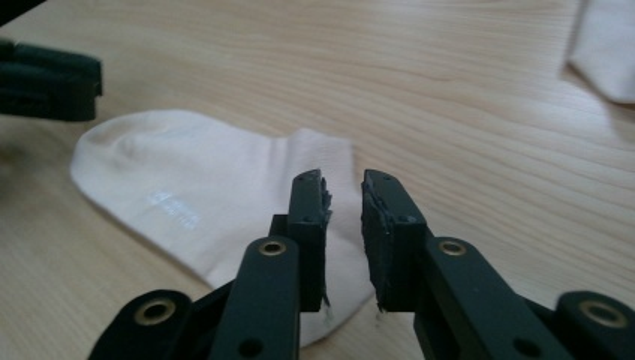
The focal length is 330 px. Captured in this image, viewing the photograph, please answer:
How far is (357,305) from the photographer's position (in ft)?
0.411

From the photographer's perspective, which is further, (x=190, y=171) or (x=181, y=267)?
(x=190, y=171)

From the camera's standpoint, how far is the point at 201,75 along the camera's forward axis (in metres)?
0.236

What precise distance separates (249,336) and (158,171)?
0.529 ft

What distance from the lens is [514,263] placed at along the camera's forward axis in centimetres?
12.5

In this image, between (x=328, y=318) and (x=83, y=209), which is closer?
(x=328, y=318)

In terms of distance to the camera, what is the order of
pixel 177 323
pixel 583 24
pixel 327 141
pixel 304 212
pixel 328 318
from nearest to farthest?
1. pixel 177 323
2. pixel 304 212
3. pixel 328 318
4. pixel 327 141
5. pixel 583 24

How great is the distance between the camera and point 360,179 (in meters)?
0.159

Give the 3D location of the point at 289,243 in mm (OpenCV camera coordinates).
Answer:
(-6, 14, 71)

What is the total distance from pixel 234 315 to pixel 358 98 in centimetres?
16.2

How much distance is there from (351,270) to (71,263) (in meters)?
0.139

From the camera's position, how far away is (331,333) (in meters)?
0.121

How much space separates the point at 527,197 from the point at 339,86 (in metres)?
0.119

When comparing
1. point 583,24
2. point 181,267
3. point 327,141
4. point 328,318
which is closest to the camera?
point 328,318

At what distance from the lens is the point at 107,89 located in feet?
0.816

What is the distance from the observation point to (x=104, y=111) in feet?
0.760

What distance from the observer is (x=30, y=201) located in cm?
19.1

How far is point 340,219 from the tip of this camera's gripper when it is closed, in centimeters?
2.7

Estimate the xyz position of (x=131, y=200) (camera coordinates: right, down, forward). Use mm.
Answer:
(-99, 11, 172)

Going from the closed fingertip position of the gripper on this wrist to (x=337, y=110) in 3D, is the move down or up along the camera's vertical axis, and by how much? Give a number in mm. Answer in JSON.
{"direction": "up", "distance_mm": 47}

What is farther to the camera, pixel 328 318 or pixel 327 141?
pixel 327 141

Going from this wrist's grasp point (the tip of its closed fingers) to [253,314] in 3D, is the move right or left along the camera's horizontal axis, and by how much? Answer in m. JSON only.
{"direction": "left", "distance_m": 0.019}

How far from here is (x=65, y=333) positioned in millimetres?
139

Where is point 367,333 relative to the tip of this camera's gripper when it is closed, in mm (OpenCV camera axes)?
(10, 50, 7)

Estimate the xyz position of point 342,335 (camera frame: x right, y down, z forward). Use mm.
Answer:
(9, 58, 121)

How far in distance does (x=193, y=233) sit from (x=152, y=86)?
0.143m

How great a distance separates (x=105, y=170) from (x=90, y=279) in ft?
0.219
